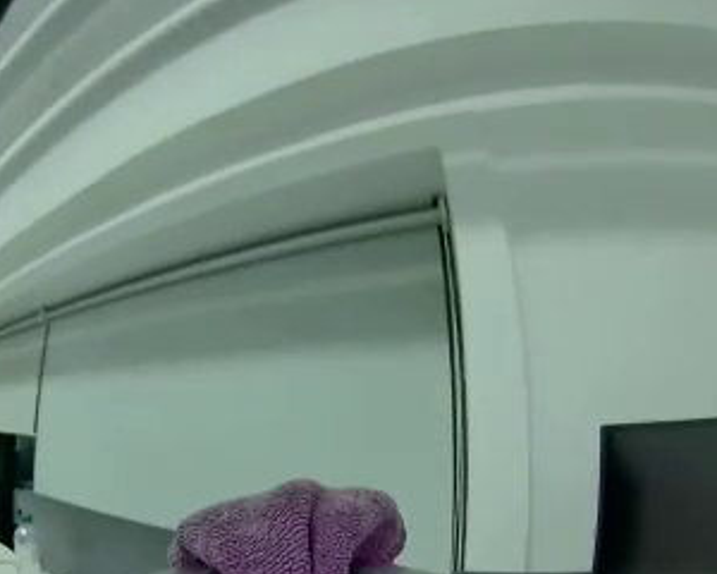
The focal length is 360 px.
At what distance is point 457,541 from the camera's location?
660 mm

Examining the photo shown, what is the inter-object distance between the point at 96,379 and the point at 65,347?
32.0 centimetres

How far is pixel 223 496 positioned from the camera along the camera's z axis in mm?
822

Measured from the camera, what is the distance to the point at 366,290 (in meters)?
0.950

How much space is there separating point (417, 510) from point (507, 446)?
1.029 feet

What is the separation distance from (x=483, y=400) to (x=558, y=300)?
23.1cm

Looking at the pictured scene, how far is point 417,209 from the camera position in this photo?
971mm

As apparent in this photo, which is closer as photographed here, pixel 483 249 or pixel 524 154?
pixel 483 249

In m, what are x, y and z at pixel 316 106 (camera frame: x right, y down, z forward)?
(-0.095, -0.470, 0.924)

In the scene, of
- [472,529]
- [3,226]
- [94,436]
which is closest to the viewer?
[472,529]

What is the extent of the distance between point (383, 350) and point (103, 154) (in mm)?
1120

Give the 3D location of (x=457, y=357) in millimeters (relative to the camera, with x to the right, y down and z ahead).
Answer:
(231, 155, 823)

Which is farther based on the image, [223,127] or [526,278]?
[223,127]

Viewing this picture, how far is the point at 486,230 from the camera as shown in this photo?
2.289 feet

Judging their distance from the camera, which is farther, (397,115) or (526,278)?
(397,115)

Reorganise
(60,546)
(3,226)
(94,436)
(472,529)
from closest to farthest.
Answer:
(472,529)
(60,546)
(94,436)
(3,226)

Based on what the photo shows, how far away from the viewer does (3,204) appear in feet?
3.858

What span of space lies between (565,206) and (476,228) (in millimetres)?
189

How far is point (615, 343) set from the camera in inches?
22.88

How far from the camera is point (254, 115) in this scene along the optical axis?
3.039 ft

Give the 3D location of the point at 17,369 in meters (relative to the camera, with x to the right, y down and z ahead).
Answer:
(-1.731, 0.332, 1.320)

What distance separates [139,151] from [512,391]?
1.140m

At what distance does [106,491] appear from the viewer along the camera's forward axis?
920 mm
